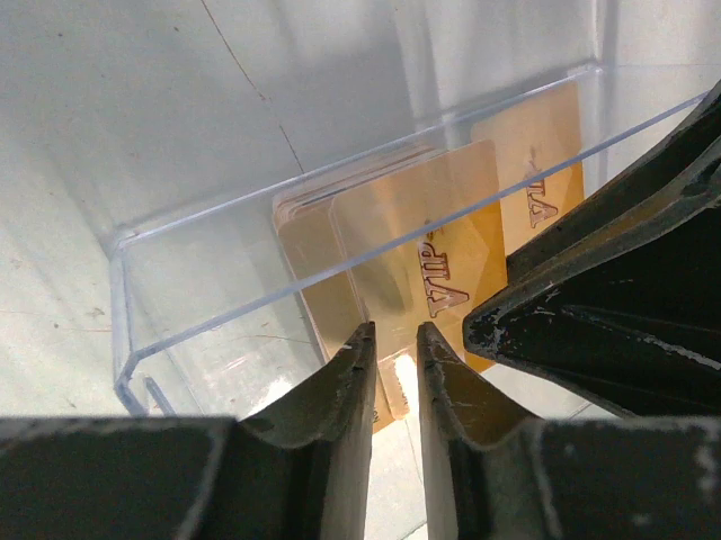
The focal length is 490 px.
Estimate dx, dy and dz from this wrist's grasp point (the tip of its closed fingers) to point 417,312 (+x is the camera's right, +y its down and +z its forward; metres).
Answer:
(0.008, -0.006, 0.006)

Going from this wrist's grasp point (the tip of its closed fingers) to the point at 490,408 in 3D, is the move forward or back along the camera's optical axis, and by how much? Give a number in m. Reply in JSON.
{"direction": "back", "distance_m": 0.071}

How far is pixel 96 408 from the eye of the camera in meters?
0.151

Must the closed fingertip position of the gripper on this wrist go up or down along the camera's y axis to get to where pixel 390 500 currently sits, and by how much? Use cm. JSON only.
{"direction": "down", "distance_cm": 9.4}

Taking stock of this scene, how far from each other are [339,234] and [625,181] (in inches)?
3.23

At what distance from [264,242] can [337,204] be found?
32 mm

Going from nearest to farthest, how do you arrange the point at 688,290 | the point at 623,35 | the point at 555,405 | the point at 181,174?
the point at 688,290 → the point at 181,174 → the point at 623,35 → the point at 555,405

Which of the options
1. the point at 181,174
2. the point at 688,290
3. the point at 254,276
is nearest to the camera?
the point at 688,290

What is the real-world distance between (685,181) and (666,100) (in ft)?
0.520

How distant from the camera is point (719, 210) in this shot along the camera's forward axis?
9.0 cm

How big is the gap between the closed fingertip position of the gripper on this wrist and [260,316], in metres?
0.046

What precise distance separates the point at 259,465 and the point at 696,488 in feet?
0.108

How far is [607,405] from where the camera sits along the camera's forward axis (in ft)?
0.391

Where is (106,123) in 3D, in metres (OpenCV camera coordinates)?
(-0.062, -0.036, 0.124)

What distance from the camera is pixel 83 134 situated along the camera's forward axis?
123 millimetres

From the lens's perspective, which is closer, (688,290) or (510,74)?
(688,290)

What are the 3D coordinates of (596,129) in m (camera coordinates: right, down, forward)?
(0.101, -0.060, 0.199)

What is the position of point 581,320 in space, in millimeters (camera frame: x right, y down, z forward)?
(56, 13, 118)

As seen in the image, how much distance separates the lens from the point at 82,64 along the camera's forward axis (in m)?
0.118

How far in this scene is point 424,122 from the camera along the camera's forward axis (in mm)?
163

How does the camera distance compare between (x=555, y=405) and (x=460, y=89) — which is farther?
(x=555, y=405)

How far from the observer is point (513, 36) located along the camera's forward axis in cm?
16.6

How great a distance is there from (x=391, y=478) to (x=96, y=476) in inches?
8.52

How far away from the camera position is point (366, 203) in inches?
5.44

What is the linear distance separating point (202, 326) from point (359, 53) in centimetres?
9.6

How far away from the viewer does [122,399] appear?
5.84 inches

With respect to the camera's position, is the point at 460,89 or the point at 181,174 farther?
the point at 460,89
